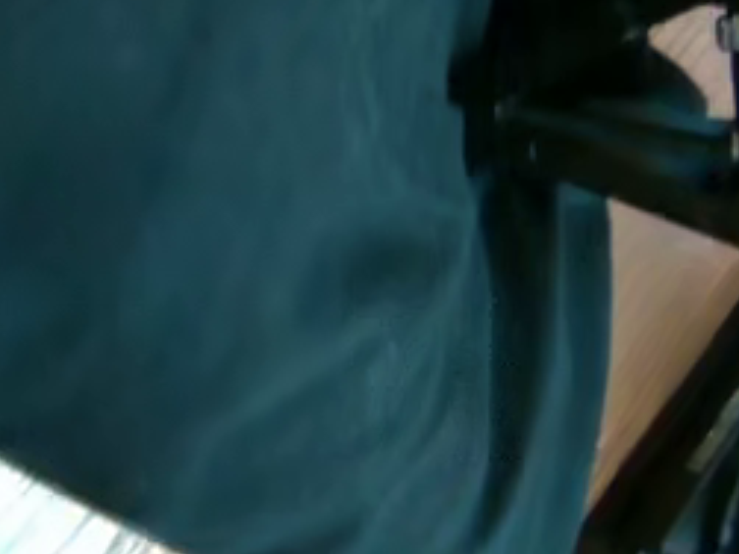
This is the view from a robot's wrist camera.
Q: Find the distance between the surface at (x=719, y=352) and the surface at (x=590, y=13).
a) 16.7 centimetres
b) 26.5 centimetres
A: b
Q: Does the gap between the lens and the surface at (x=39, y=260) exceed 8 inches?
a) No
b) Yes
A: a
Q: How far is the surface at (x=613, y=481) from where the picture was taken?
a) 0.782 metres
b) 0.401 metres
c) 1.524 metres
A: b
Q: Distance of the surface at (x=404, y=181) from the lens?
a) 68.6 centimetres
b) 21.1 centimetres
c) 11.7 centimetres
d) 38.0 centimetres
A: b
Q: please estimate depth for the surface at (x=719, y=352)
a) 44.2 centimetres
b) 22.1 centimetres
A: a
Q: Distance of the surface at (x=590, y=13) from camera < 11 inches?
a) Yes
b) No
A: a
